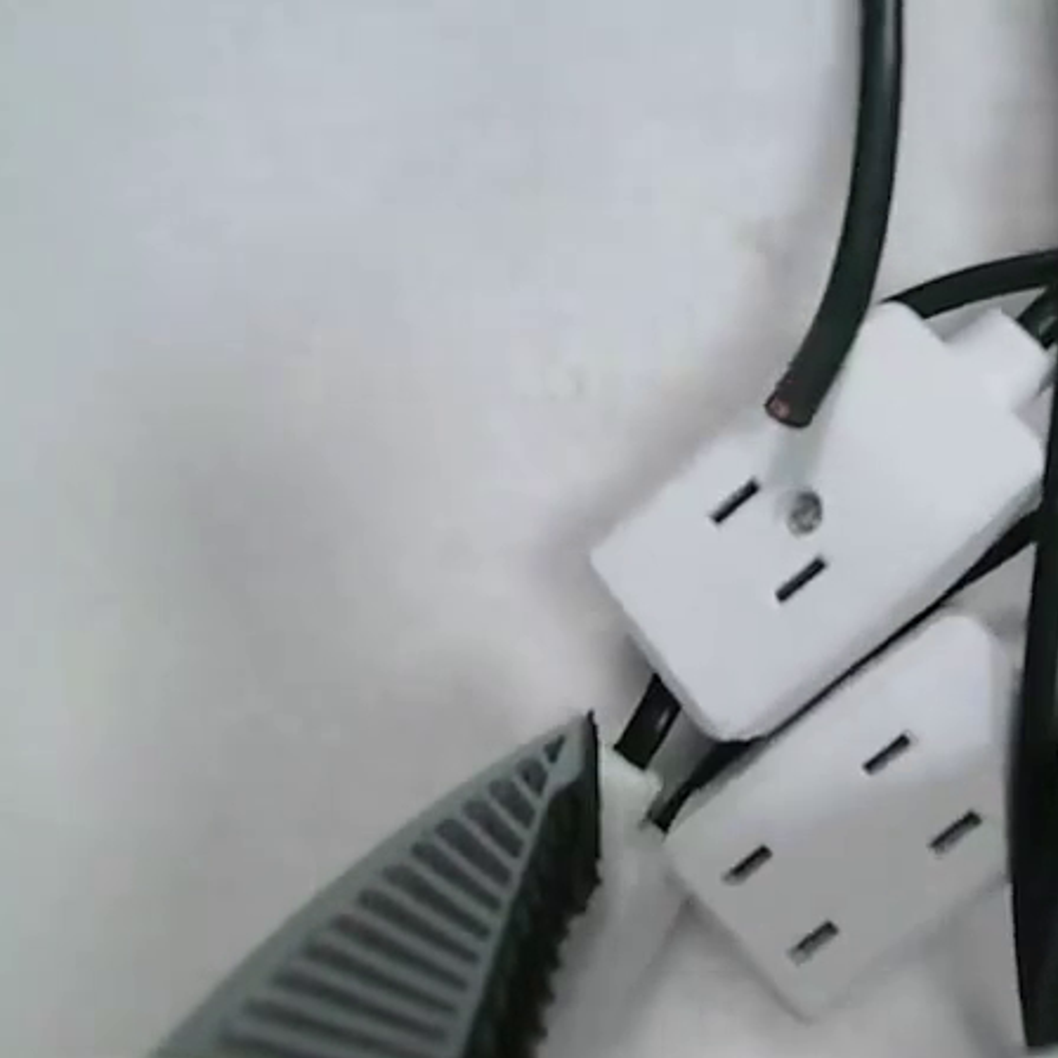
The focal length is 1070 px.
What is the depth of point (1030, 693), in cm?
12.1
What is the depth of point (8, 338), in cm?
16.0
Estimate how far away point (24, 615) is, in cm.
16.8
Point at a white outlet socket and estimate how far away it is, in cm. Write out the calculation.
Location: (851, 839)
Edges: (725, 933), (1009, 721)
Size in the image = sqrt((1009 - 725)^2 + (933 - 721)^2) = 354 px
Physical size: about 4.5 cm
Depth = focal length * physical size / size in the image = 1070 * 4.5 / 354 = 13.6 cm
